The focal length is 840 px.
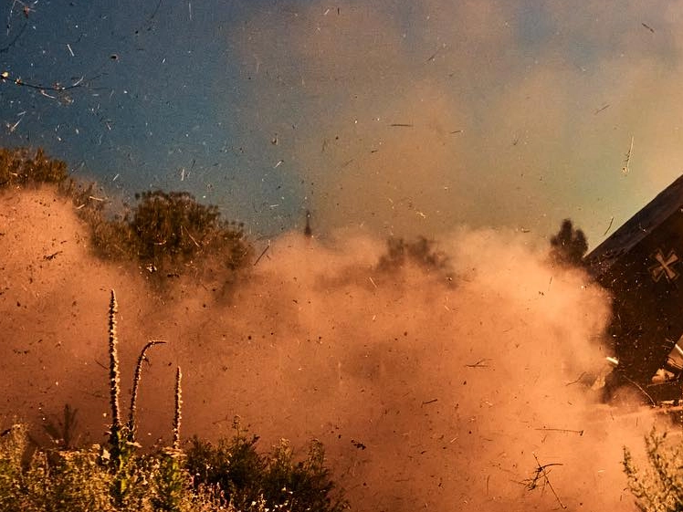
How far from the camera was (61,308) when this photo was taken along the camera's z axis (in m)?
18.0

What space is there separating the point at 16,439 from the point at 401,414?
641 cm

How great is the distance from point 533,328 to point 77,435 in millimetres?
8986

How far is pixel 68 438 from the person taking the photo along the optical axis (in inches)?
647

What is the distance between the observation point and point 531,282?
1586 centimetres

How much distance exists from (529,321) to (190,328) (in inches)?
263

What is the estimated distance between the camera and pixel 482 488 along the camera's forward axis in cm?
1478

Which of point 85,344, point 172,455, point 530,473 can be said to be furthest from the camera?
point 85,344

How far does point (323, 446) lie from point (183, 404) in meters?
3.08

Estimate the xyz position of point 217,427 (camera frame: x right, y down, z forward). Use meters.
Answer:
(-2.28, 3.24, 16.29)

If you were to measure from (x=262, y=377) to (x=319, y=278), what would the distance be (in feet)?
7.15

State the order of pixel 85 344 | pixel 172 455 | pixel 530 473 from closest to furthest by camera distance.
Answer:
pixel 172 455
pixel 530 473
pixel 85 344

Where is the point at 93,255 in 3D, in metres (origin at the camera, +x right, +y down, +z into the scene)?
(-6.07, -0.01, 22.08)

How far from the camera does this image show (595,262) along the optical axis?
16.0 metres

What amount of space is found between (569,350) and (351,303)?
4.28m

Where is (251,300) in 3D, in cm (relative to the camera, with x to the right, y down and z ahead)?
(-173, 90, 1708)

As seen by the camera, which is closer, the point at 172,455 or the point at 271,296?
the point at 172,455

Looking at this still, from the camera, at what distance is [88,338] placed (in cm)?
1793

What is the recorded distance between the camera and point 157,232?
39425 millimetres

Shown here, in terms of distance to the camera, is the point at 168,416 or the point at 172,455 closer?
the point at 172,455

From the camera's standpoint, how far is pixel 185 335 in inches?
676

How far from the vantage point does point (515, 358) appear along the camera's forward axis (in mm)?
15377
